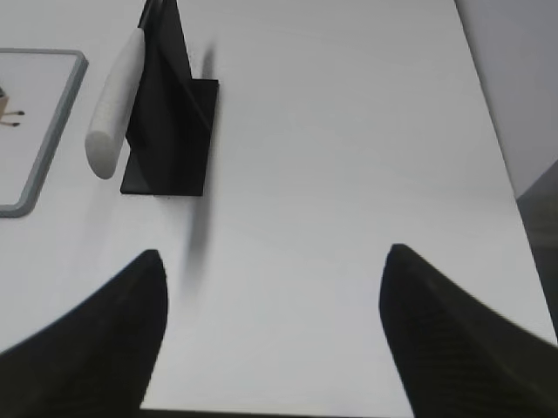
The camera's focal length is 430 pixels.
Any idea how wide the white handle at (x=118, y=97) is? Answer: around 0.023 m
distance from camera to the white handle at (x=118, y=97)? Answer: around 0.293 m
